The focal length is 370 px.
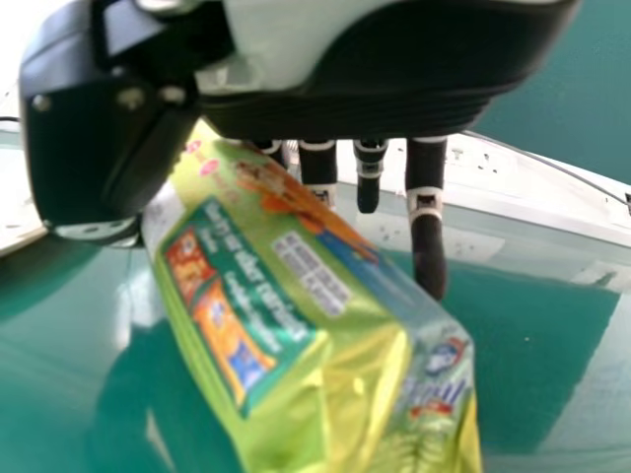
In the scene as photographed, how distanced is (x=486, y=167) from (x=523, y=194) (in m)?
0.06

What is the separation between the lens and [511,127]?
0.51 meters

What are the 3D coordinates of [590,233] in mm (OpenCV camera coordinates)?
(356, 2, 463)

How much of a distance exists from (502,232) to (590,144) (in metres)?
0.29

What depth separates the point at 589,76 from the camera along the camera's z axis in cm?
47.7

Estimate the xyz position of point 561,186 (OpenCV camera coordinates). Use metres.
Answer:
(0.316, -0.065, 0.477)

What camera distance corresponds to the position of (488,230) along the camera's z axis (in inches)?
14.81

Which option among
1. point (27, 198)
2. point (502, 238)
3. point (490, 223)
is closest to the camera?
point (27, 198)

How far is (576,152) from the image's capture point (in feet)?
1.68

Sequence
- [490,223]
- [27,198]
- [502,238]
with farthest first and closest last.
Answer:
[490,223]
[502,238]
[27,198]

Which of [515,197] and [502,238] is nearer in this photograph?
[502,238]

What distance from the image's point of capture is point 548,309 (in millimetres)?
194

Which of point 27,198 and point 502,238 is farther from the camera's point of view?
point 502,238

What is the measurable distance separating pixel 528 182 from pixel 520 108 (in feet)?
0.41

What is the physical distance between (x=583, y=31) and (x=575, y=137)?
17.6 cm

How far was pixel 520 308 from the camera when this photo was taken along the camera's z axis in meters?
0.19

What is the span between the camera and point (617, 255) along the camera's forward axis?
0.38 metres

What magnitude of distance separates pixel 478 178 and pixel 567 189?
0.15 meters

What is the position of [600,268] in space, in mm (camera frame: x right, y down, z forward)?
(254, 36, 310)

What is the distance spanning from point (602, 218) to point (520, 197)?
0.15 metres

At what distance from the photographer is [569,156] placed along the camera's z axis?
0.52 meters

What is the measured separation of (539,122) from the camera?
0.51m

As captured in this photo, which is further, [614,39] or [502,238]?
[614,39]
